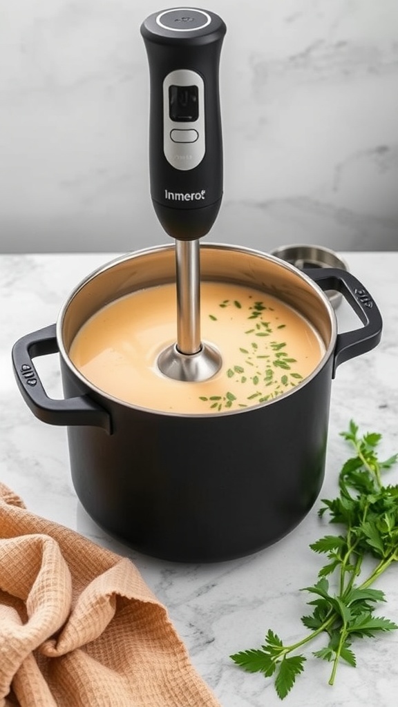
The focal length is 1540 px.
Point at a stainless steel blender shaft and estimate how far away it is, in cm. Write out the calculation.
Location: (188, 322)
Edges: (187, 240), (190, 380)
Size in pixels = √((190 − 187)² + (380 − 240)²) = 140 px
Real size ≈ 11.2 cm
Depth = focal length × real size ÷ size in pixels = 1540 × 11.2 ÷ 140 = 123.2 cm
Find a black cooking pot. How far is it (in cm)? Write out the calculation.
Location: (200, 450)
Edges: (78, 496), (375, 306)
Size in pixels = √((375 − 78)² + (496 − 306)²) = 353 px
Real size ≈ 27.2 cm
Depth = focal length × real size ÷ size in pixels = 1540 × 27.2 ÷ 353 = 118.7 cm
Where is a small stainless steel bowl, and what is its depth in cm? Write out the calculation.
Location: (312, 261)
Edges: (280, 245), (341, 295)
Size in pixels = √((341 − 280)² + (295 − 245)²) = 79 px
Real size ≈ 8.2 cm
Depth = focal length × real size ÷ size in pixels = 1540 × 8.2 ÷ 79 = 159.8 cm
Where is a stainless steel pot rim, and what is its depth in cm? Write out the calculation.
Location: (203, 246)
Edges: (57, 331), (335, 327)
Size in pixels = √((335 − 57)² + (331 − 327)²) = 278 px
Real size ≈ 22.6 cm
Depth = focal length × real size ÷ size in pixels = 1540 × 22.6 ÷ 278 = 125.2 cm
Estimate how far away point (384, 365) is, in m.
1.470
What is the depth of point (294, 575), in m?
1.246
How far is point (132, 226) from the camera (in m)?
1.791
